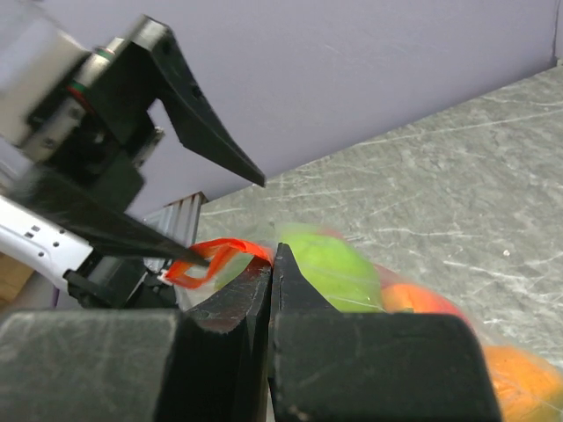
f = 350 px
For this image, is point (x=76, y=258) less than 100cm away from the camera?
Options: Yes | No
Yes
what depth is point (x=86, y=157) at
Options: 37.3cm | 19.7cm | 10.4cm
19.7cm
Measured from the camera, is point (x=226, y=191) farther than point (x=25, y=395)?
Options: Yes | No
Yes
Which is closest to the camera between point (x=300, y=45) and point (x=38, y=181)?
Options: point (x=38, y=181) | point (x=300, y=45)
point (x=38, y=181)
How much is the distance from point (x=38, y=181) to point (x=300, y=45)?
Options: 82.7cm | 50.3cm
50.3cm
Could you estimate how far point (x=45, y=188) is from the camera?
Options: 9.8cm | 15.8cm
15.8cm
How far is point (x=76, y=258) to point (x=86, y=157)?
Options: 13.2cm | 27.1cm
27.1cm
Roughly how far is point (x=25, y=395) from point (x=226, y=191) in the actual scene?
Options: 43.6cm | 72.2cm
72.2cm
